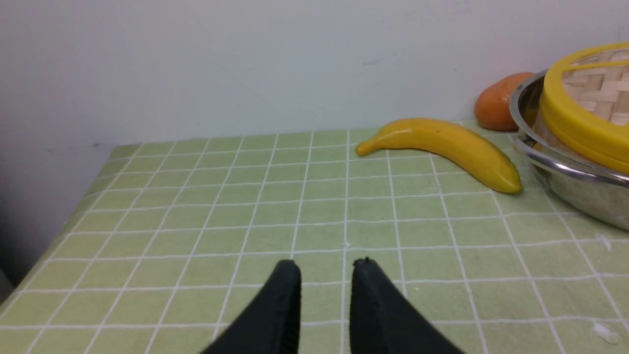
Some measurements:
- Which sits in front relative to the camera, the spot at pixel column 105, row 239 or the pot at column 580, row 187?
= pot at column 580, row 187
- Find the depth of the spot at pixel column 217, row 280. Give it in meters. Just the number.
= 0.340
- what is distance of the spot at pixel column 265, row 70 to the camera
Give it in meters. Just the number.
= 0.507
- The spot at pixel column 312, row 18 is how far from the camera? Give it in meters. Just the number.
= 0.475
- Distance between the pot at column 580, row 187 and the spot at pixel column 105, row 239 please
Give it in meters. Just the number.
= 0.401
